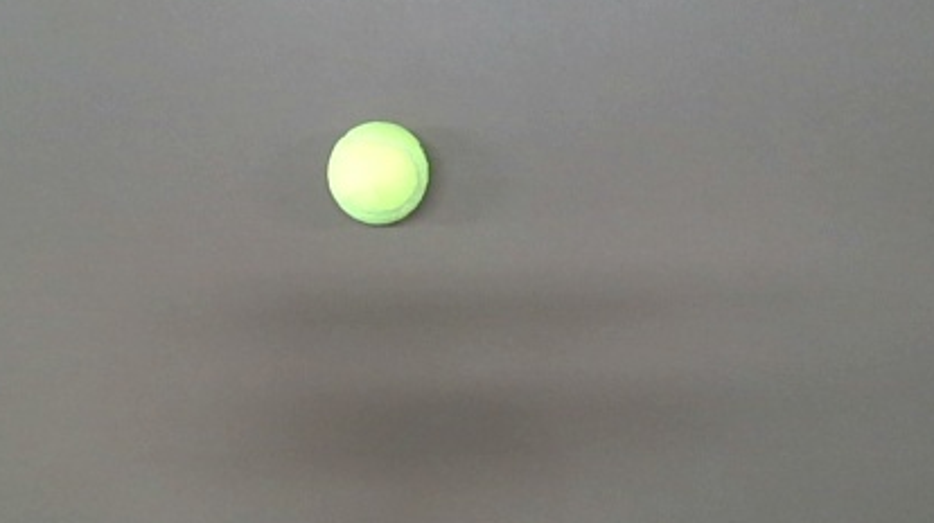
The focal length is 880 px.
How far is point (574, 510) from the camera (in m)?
0.636
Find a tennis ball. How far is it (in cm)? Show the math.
Position in the image: (375, 163)
Edges: (377, 122), (377, 224)
Apparent span = 224 − 122 = 102 px
Real span ≈ 6.5 cm
Depth = focal length × real span / apparent span = 880 × 6.5 / 102 = 56.1 cm
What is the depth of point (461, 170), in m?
0.598
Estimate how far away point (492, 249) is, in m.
0.606
